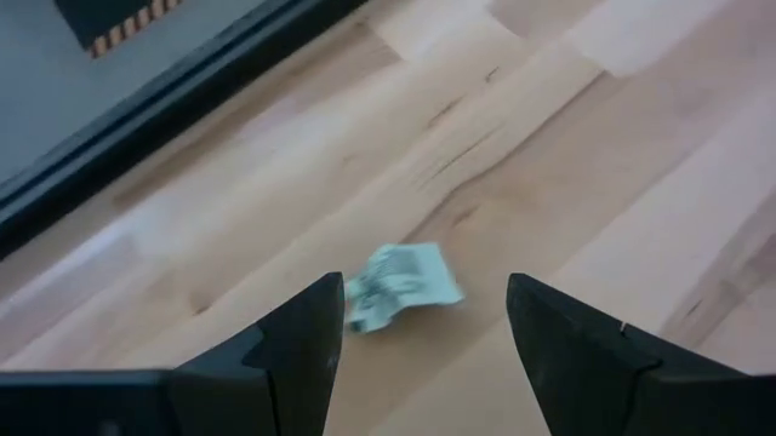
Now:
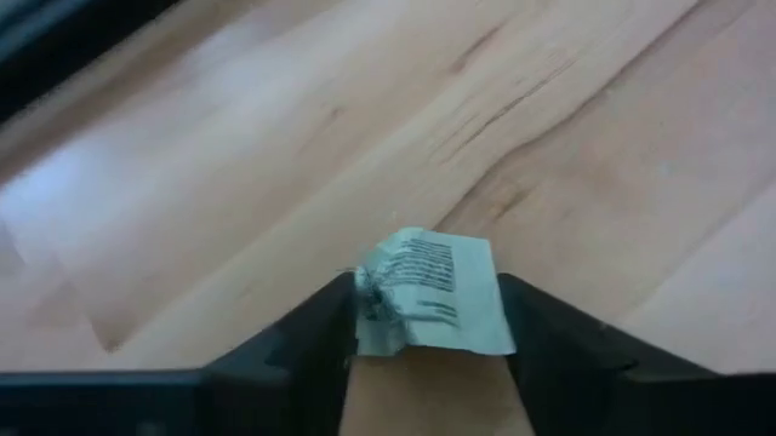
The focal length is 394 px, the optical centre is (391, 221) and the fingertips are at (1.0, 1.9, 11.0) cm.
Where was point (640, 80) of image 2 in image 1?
[552, 134]
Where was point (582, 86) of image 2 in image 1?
[513, 138]
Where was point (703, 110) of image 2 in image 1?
[593, 153]
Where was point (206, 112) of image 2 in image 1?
[262, 159]
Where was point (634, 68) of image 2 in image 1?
[548, 126]
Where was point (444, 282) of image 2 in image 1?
[413, 271]
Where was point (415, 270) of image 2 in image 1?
[393, 267]
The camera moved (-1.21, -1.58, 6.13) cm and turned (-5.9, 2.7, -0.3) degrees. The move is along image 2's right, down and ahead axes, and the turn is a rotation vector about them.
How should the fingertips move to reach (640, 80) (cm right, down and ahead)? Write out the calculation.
In image 1: (552, 134)
Lens distortion: small
With the camera's turn undone = (552, 134) rotated by (5.9, -2.7, 0.3) degrees = (535, 93)
Parallax in x = 535 - 640 = -105 px
Pixels from centre = 535 - 391 = 144 px
Depth = (focal length * move right - pixels from centre * move ahead) / parallax = (394 * (-1.21) - 144 * 6.13) / (-105) = (-476.74 - 882.72) / (-105) = -1359.46 / (-105) = 12.9 cm
Right of the camera = (x - centre x) * depth / focal length = (640 - 391) * 12.9 / 394 = 8.2 cm
Down from the camera = (y - centre y) * depth / focal length = (80 - 221) * 12.9 / 394 = -4.6 cm
Offset = (right, down, depth) - fingertips = (8.2, -4.6, 12.9) - (1.0, 1.9, 11.0) = (7.2, -6.5, 1.9) cm
Would the fingertips close on that exact spot? no
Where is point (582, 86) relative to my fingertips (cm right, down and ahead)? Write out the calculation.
In image 1: (513, 138)
Lens distortion: small
With the camera's turn undone = (513, 138) rotated by (5.9, -2.7, 0.3) degrees = (496, 97)
Parallax in x = 496 - 582 = -86 px
Pixels from centre = 496 - 391 = 105 px
Depth = (focal length * move right - pixels from centre * move ahead) / parallax = (394 * (-1.21) - 105 * 6.13) / (-86) = (-476.74 - 643.65) / (-86) = -1120.39 / (-86) = 13.0 cm
Right of the camera = (x - centre x) * depth / focal length = (582 - 391) * 13.0 / 394 = 6.3 cm
Down from the camera = (y - centre y) * depth / focal length = (86 - 221) * 13.0 / 394 = -4.5 cm
Offset = (right, down, depth) - fingertips = (6.3, -4.5, 13.0) - (1.0, 1.9, 11.0) = (5.3, -6.4, 2.0) cm
Would the fingertips close on that exact spot? no
